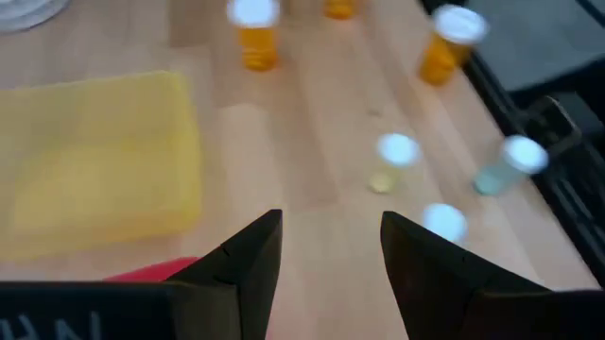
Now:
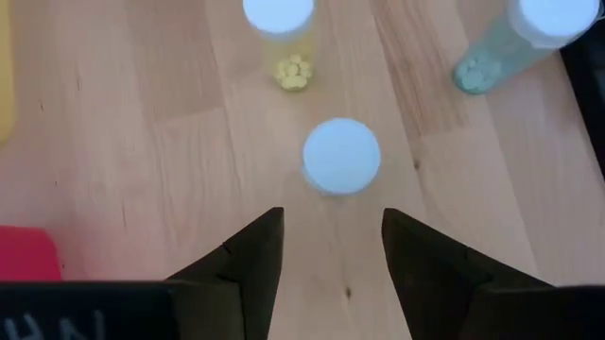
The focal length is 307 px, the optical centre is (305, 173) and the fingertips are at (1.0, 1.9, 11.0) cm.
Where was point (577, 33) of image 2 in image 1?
[540, 166]
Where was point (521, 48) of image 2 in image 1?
[513, 172]
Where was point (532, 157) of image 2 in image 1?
[530, 233]
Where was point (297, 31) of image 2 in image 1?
[406, 164]
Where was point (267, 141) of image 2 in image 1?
[369, 224]
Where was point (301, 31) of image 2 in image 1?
[408, 164]
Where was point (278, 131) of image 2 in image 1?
[375, 218]
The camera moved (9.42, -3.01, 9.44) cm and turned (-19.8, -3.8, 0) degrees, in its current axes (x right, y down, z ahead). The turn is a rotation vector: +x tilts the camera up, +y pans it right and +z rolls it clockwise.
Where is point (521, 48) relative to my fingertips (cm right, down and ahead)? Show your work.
Same point in image 1: (513, 172)
Lens distortion: small
Without the rotation = (513, 172) rotated by (19.8, 3.8, 0) degrees = (560, 58)
Disparity in x = 560 - 521 = 39 px
Pixels from centre = 560 - 305 = 255 px
Depth = (focal length · move right - pixels from centre · move ahead) / disparity = (307 · 9.42 - 255 · 9.44) / 39 = (2891.94 - 2407.2) / 39 = 484.74 / 39 = 12.4 cm
Right of the camera ≈ 8.9 cm
Down from the camera ≈ -5.1 cm
Offset = (right, down, depth) - fingertips = (8.9, -5.1, 12.4) - (1.0, 1.9, 11.0) = (7.9, -7.0, 1.4) cm
If I closed now, would that point be between the fingertips? no
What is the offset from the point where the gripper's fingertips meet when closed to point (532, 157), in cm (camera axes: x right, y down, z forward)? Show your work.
Same point in image 1: (530, 233)
Lens distortion: small, but the point shifts too little to triangulate reliably
Depth by eye ≈ 16.2 cm
Right of the camera ≈ 12.2 cm
Down from the camera ≈ -0.9 cm
Offset = (right, down, depth) - fingertips = (12.2, -0.9, 16.2) - (1.0, 1.9, 11.0) = (11.2, -2.8, 5.2) cm
If I closed now, would that point be between the fingertips? no
